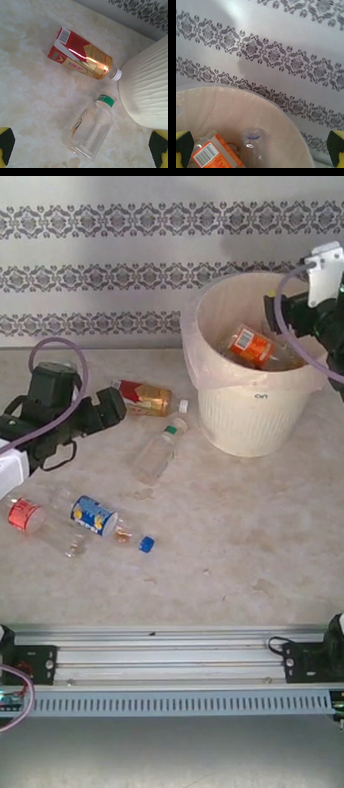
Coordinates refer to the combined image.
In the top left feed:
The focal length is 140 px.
sideways move to the green-capped bottle at 91,133:
20mm to the right
remaining stroke from the gripper tips to the green-capped bottle at 91,133:
132mm
